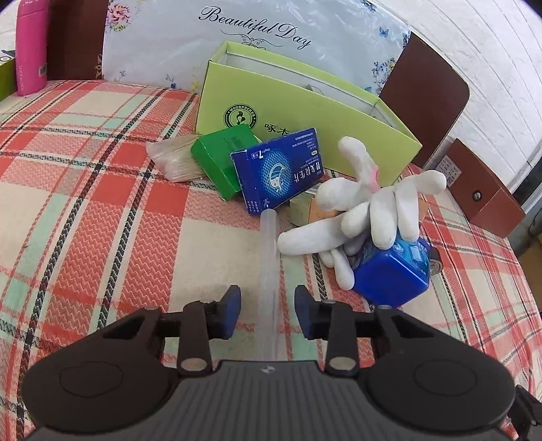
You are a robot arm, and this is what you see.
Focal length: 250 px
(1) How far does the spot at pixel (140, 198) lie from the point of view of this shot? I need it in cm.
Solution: 18.7 cm.
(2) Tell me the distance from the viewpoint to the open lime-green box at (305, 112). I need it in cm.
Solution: 24.4 cm.
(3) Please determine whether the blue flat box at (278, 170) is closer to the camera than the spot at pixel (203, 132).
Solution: Yes.
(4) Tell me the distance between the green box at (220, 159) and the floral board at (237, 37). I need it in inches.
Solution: 9.6 in.
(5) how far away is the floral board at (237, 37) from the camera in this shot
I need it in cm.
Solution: 29.5 cm.
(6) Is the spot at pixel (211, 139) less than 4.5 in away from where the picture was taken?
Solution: No.
